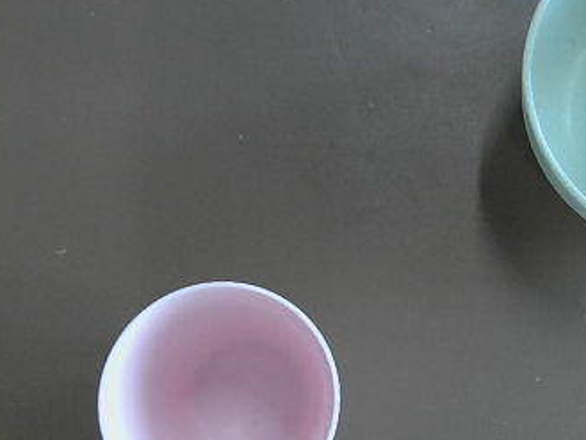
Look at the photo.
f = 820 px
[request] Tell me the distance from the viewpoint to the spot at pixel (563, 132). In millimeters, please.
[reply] about 343 millimeters
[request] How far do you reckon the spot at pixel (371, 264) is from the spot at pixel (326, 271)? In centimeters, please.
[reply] about 1.9 centimeters
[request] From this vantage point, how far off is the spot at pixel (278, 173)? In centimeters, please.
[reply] about 36.3 centimeters
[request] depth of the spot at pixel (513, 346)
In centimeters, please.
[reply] about 34.1 centimeters
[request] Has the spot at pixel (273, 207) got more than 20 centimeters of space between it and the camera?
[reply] yes
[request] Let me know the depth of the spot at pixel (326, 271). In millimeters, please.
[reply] about 353 millimeters
